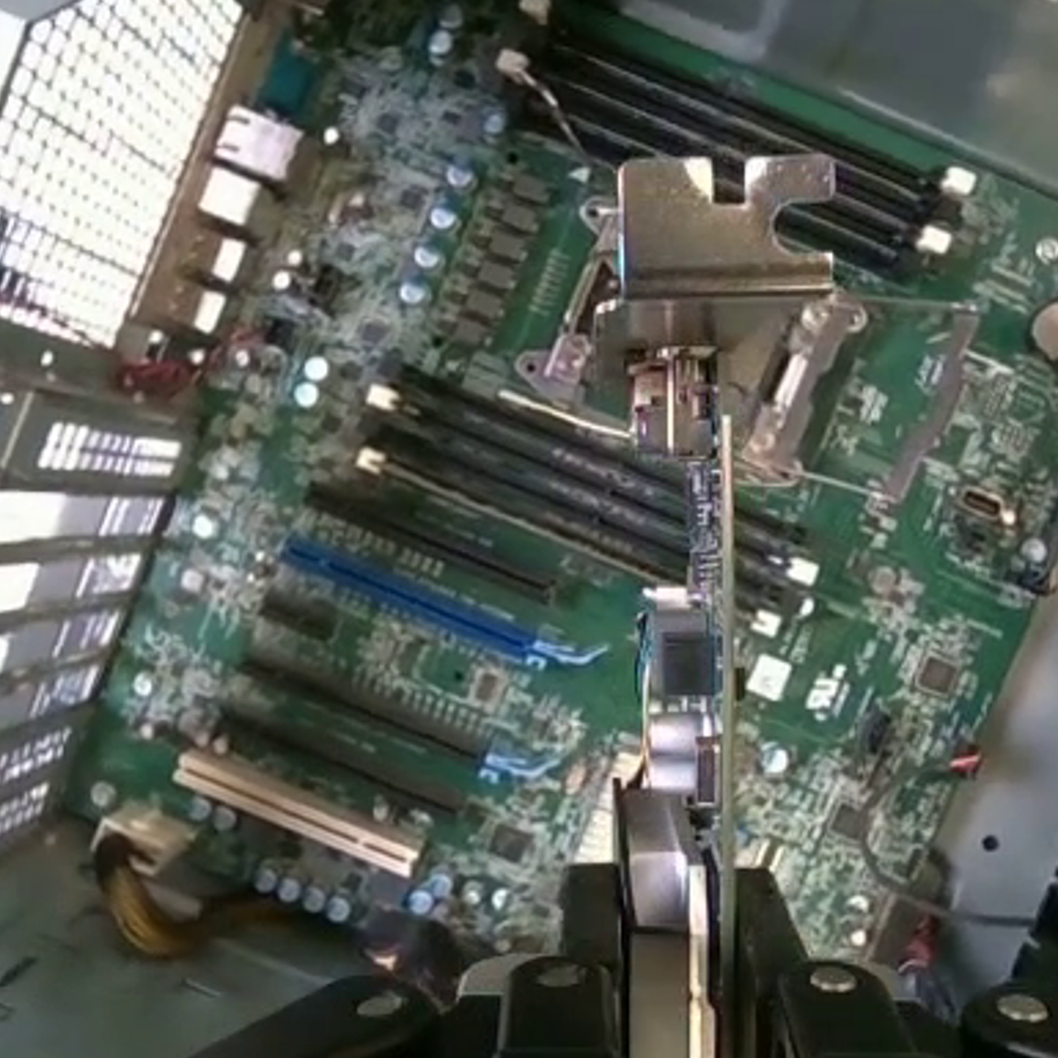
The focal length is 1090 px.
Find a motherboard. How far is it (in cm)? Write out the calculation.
Location: (375, 682)
Endpoints: (211, 367), (1005, 676)
Size in the image = sqrt((1005 - 211)^2 + (676 - 367)^2) = 852 px
Real size ≈ 28.8 cm
Distance from the camera = focal length * real size / size in the image = 1090 * 28.8 / 852 = 36.8 cm
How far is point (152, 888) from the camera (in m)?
0.340
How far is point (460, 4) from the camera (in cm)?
35.8
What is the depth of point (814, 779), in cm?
36.8
